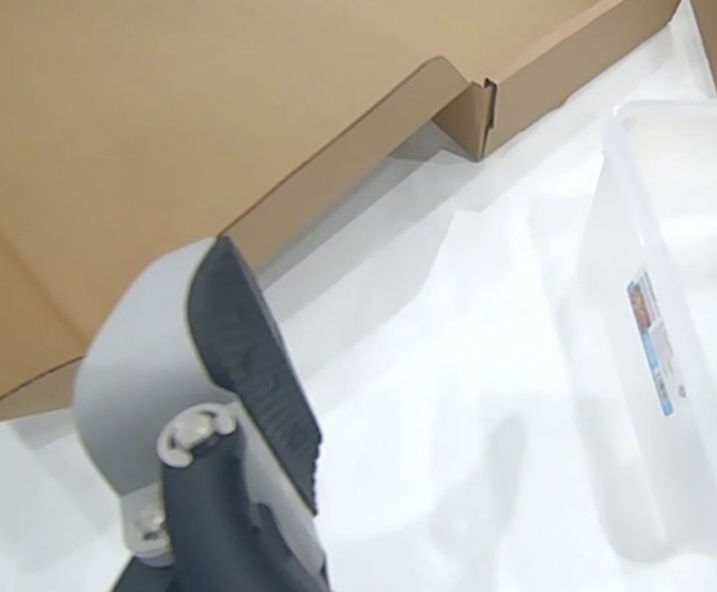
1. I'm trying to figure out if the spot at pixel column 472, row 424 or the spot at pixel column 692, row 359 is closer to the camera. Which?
the spot at pixel column 692, row 359
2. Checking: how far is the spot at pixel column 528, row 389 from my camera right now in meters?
0.292 m
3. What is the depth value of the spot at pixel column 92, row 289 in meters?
0.292 m
